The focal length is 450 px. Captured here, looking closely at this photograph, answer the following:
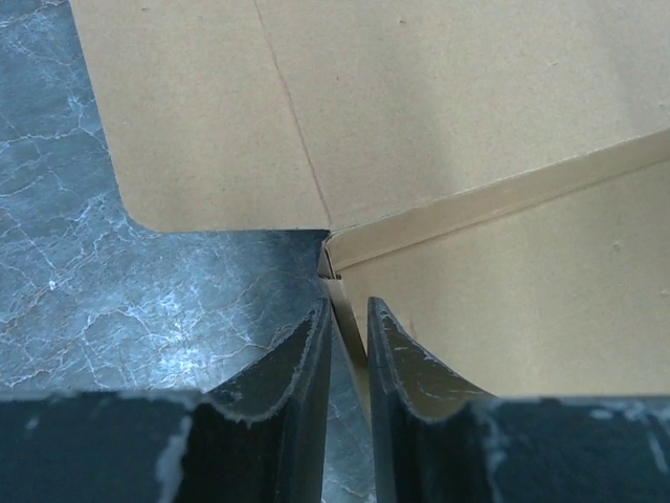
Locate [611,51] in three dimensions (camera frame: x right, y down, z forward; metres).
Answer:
(0.136, -0.098, 0.215)

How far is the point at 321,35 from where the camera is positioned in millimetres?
201

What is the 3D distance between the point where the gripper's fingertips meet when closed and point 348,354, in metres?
0.052

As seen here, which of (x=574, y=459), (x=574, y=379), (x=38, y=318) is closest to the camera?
(x=574, y=459)

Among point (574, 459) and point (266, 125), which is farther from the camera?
point (266, 125)

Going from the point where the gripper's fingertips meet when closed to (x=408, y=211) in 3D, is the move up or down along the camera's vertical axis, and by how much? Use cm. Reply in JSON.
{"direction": "up", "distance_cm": 3.6}

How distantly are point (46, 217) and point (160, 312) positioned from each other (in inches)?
2.34

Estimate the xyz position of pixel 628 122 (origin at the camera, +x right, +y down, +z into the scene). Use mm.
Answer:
(144, -63, 215)

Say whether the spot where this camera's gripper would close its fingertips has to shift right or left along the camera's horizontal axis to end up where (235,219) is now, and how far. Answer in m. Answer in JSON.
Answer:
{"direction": "left", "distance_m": 0.046}

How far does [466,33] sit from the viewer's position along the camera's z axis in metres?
0.207

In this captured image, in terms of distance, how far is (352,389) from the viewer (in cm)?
20.1

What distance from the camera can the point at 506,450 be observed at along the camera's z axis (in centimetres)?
3.0

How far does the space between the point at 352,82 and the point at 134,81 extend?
0.092 m

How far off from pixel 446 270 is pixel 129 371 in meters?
0.142

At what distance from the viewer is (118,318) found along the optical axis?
18.9 centimetres

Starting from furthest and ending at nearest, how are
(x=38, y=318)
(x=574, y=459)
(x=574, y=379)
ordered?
(x=574, y=379) > (x=38, y=318) > (x=574, y=459)

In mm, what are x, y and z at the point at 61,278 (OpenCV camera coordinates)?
(-111, 11, 187)

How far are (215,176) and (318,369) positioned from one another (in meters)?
0.120

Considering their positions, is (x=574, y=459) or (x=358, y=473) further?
(x=358, y=473)

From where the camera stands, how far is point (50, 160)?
18.9cm

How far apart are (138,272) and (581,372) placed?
20.7 centimetres

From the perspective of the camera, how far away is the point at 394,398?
2.88 inches

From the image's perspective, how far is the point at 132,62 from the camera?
0.625 ft

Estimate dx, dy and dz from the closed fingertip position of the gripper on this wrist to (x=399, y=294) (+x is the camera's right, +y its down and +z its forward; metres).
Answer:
(0.024, 0.000, 0.050)

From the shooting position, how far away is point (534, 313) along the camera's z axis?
20.9cm

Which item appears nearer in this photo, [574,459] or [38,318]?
[574,459]
